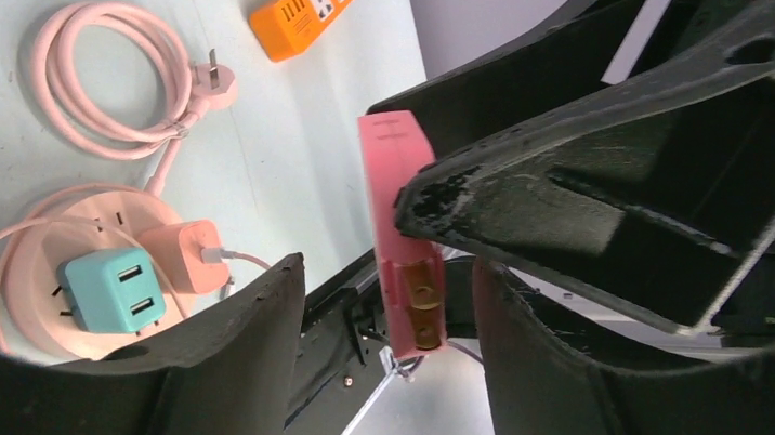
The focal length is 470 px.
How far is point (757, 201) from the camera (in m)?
0.105
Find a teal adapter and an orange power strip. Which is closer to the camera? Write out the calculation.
Teal adapter: pixel (107, 280), depth: about 22.4 cm
Orange power strip: pixel (292, 20), depth: about 43.0 cm
Depths: 22.4 < 43.0
Answer: teal adapter
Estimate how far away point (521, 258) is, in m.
0.115
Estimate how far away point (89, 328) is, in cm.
24.1
